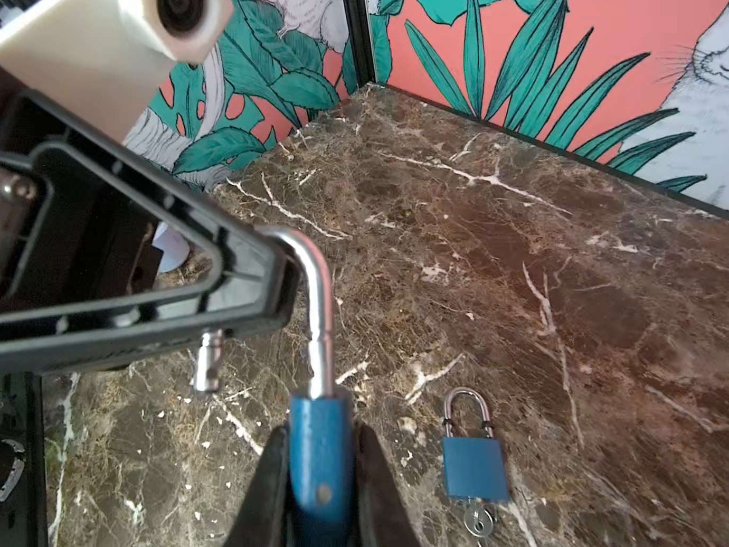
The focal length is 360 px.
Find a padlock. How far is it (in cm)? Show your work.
Pixel: (475, 463)
Edge pixels: (443, 451), (499, 441)
Size in pixels = sqrt((499 - 443)**2 + (451 - 441)**2) = 57 px
Physical size ~ 4.4 cm
Distance from the camera = focal length * physical size / size in pixels = 360 * 4.4 / 57 = 27.8 cm
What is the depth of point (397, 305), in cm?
39.8
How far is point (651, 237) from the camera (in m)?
0.37
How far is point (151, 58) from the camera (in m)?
0.13
